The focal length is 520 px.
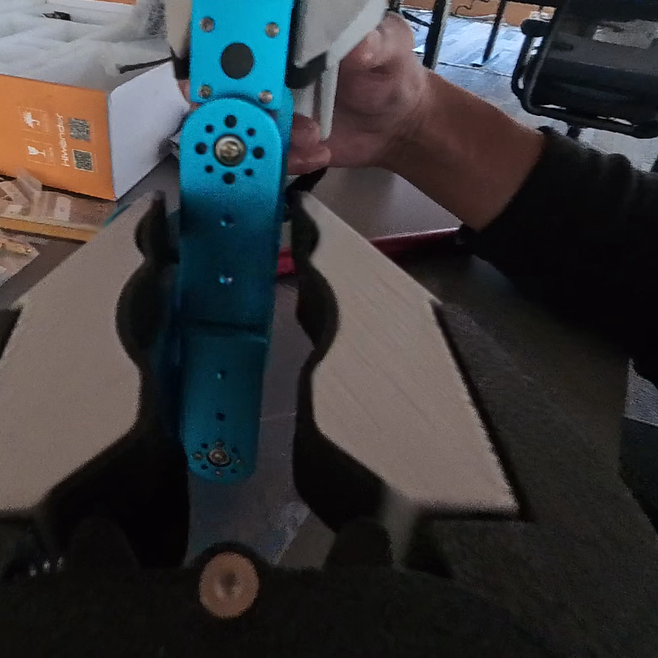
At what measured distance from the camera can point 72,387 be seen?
7.4 centimetres

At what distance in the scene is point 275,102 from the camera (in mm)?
115

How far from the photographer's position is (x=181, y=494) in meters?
0.213

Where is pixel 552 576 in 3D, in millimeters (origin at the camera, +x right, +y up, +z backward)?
(22, -25, -66)

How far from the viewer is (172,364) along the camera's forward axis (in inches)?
5.69

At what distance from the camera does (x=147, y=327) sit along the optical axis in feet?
0.330

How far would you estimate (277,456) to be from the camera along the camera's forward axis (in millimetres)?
246

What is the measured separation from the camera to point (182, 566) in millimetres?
205

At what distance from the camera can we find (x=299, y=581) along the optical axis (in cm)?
5.7

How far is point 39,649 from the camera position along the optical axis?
1.89 inches
